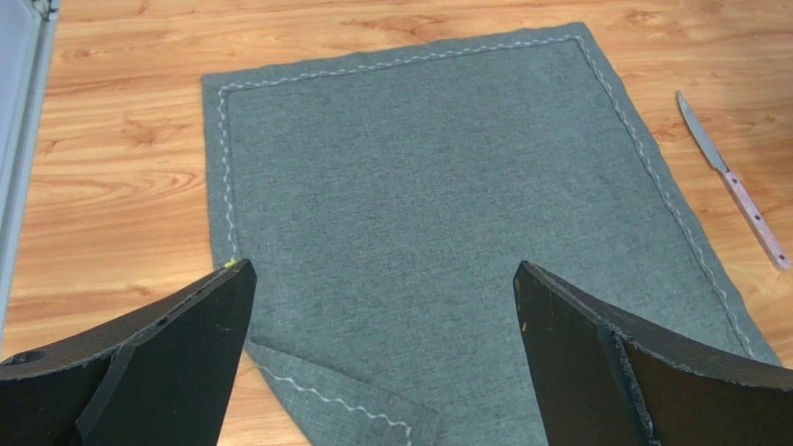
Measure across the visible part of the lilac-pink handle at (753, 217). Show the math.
Physical size ≈ 11.6 cm
Opposite edges: (726, 172), (785, 268)
Apparent size = √((785 − 726)² + (268 − 172)²) = 113 px
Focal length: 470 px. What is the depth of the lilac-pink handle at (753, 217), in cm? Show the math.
Depth = focal length × physical size / apparent size = 470 × 11.6 / 113 = 48.2 cm
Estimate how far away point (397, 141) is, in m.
0.513
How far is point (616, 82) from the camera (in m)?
0.572
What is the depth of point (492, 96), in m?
0.551
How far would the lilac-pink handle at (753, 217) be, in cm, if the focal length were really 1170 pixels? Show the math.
Depth = focal length × physical size / apparent size = 1170 × 11.6 / 113 = 120.1 cm
